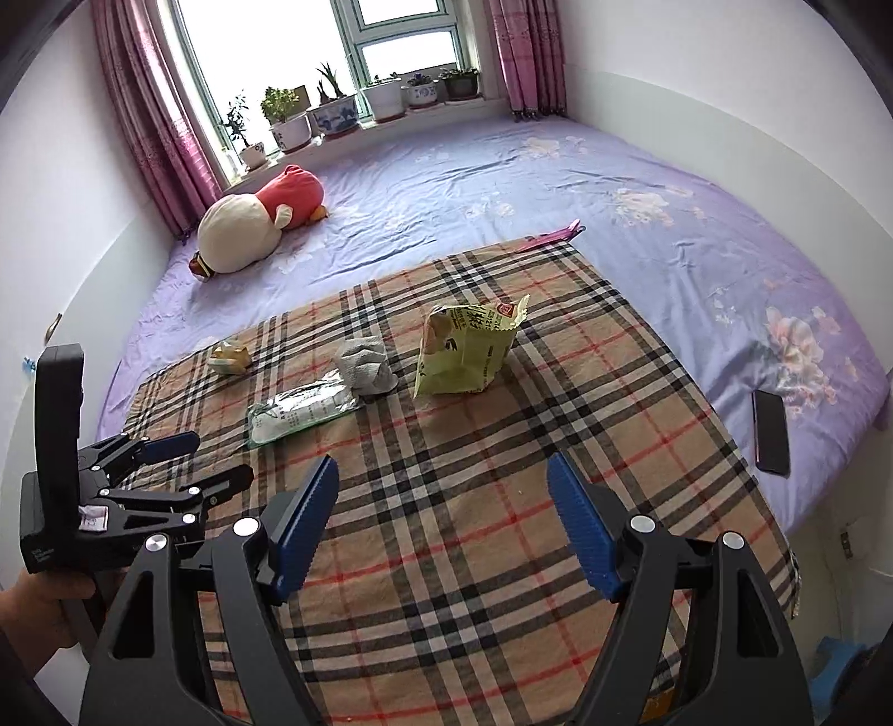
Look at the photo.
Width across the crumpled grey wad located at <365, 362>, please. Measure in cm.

3.5 cm

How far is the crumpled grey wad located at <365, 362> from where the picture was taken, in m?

Roughly 0.232 m from the viewpoint.

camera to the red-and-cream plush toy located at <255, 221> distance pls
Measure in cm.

Approximately 90.2 cm.

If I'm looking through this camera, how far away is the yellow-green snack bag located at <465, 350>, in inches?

Looks like 8.3 in.

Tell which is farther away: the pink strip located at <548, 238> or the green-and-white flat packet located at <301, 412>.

The pink strip is the more distant one.

